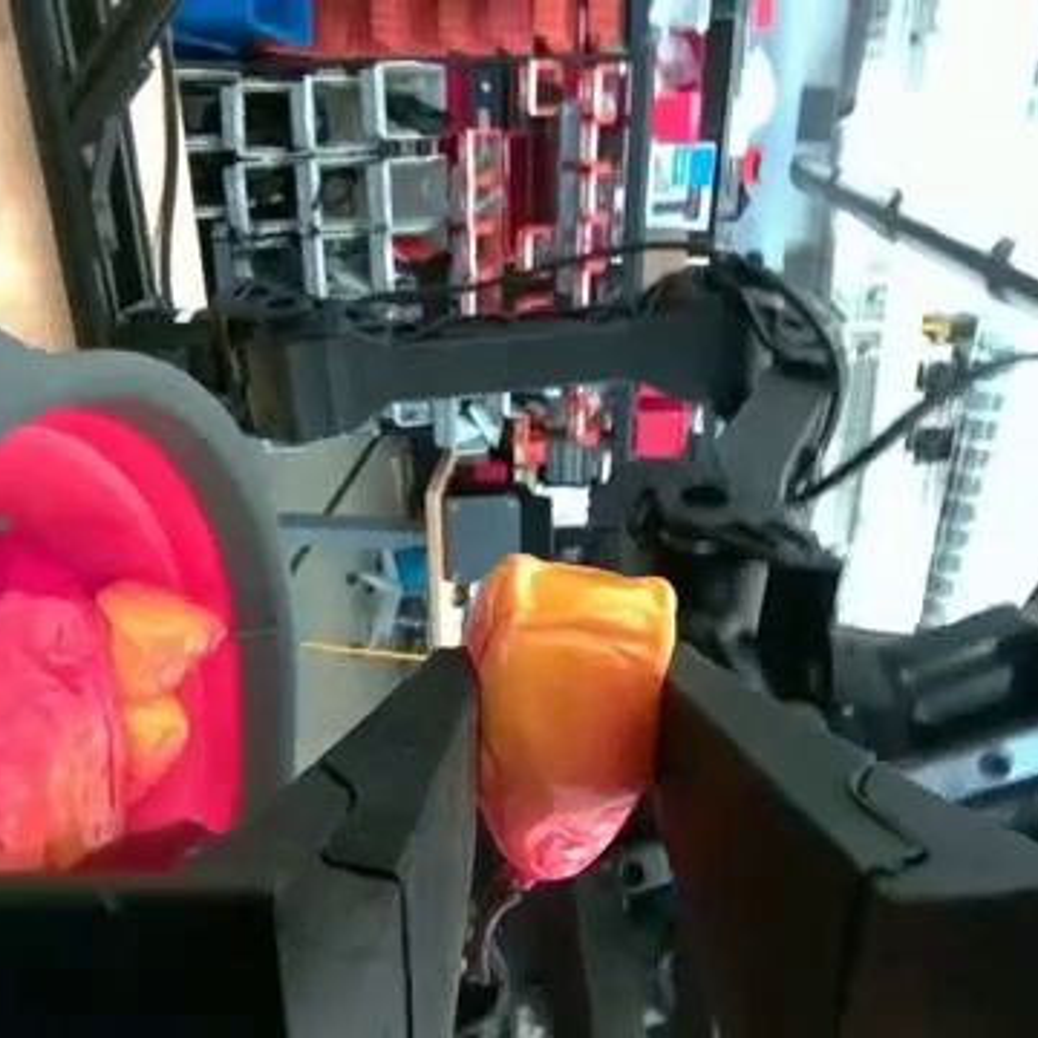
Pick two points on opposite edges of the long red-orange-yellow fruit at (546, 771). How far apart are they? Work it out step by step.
Physical size ≈ 3.8 cm
Edge pixels: (527, 885), (582, 567)
Size in the image = sqrt((582 - 527)^2 + (885 - 567)^2) = 323 px
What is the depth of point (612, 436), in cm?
225.6
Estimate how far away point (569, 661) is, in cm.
9.7
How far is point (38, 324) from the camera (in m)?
0.506
